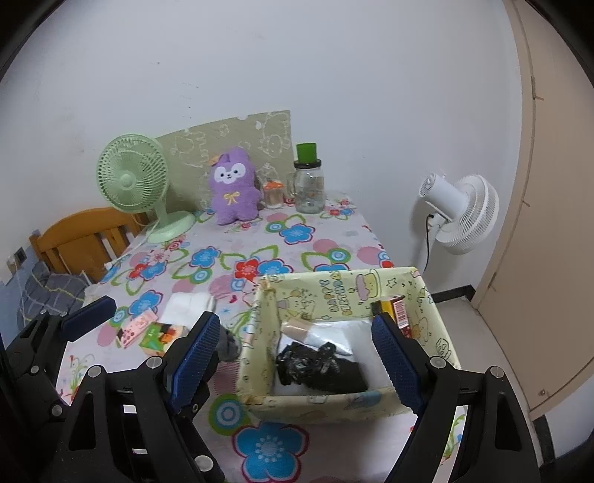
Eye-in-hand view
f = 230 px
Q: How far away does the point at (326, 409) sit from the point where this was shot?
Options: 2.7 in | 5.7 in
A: 5.7 in
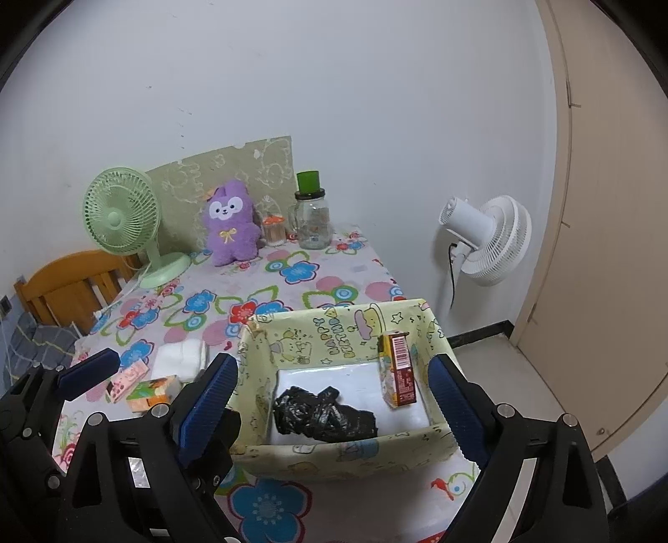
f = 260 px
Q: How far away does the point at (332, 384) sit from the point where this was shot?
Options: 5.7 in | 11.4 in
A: 11.4 in
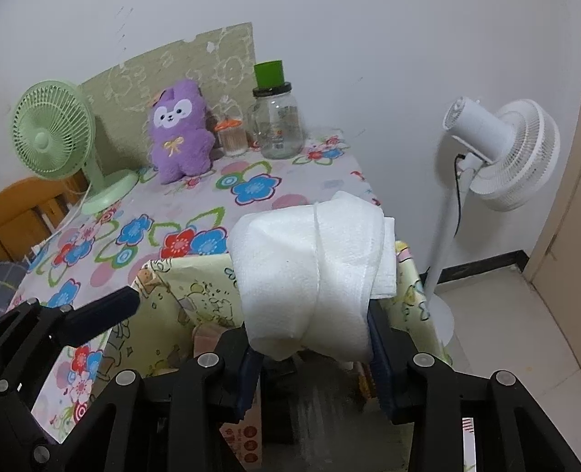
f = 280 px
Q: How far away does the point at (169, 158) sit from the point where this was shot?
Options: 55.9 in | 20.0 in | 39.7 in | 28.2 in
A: 20.0 in
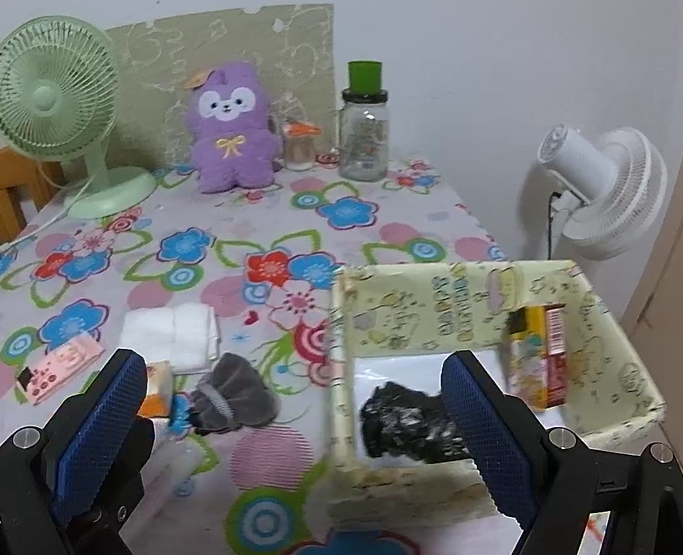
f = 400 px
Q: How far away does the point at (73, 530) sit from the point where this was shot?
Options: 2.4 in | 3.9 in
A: 2.4 in
